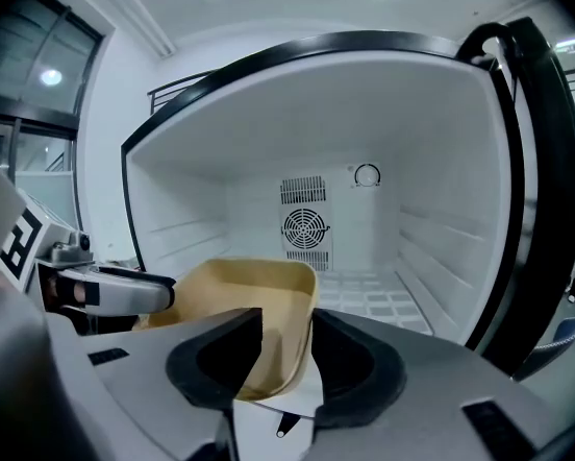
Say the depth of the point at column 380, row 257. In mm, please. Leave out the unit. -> 278
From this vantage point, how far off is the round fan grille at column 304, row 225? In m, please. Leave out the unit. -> 0.302
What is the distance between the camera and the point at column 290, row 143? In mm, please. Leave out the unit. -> 216
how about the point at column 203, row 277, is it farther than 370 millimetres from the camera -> No
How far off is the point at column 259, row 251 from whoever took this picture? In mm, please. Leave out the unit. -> 356
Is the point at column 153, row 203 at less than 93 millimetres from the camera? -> No
